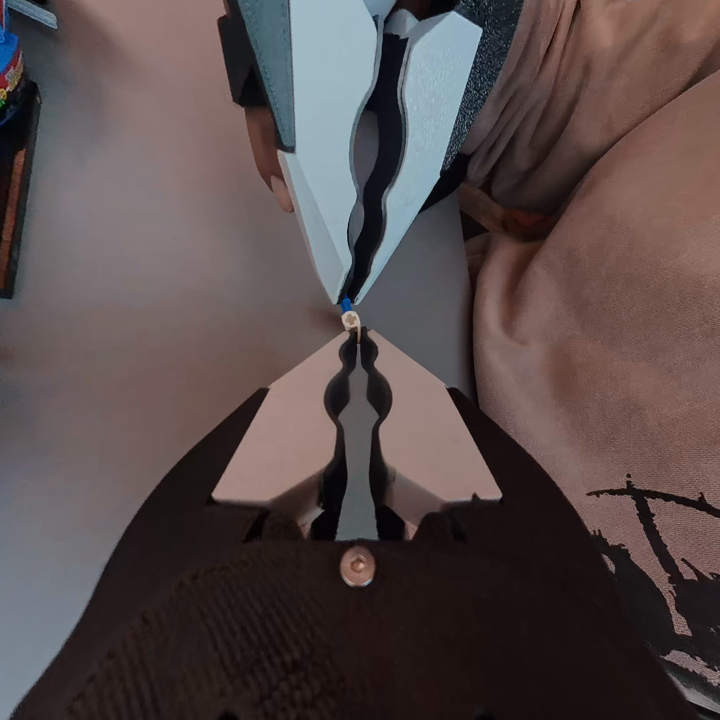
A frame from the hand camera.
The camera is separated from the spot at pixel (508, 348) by 232 mm.
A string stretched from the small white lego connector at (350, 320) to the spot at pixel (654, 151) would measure 236 mm.
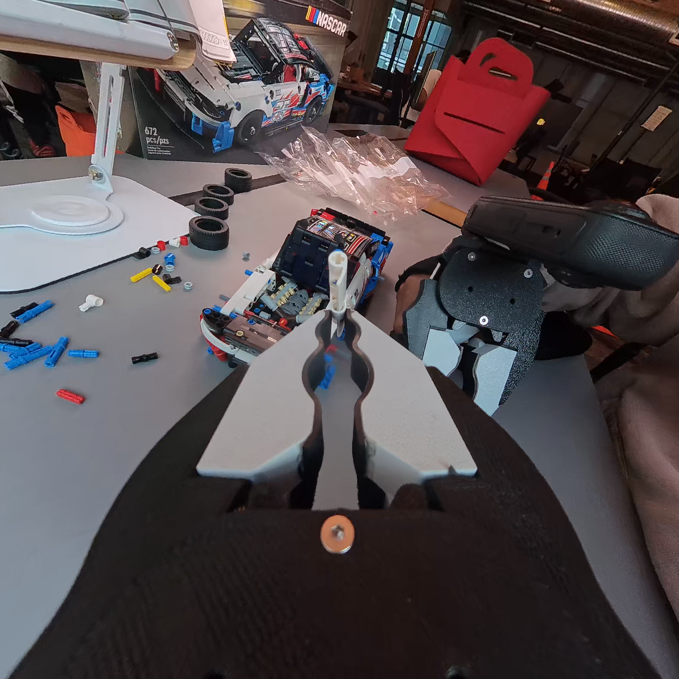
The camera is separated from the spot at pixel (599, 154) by 4819 mm.
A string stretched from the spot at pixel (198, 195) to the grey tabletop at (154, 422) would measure 368 mm.
